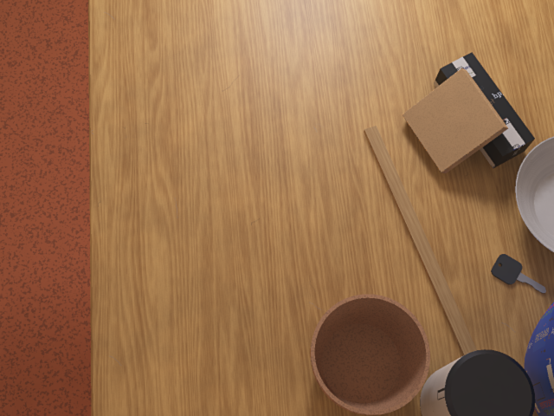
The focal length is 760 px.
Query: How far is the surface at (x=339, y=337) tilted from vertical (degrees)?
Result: 90°
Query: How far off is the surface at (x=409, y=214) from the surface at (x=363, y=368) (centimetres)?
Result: 16.3 cm
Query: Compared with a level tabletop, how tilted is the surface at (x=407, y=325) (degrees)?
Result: 84°
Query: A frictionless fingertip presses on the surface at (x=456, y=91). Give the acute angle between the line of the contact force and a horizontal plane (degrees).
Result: 55°
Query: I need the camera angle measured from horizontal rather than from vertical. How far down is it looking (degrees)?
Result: 71°
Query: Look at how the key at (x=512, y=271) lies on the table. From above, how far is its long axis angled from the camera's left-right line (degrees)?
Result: 33°
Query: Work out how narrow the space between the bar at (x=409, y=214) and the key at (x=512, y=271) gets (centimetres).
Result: 4.8 cm
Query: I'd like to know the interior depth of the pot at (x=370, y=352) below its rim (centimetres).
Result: 6.6 cm
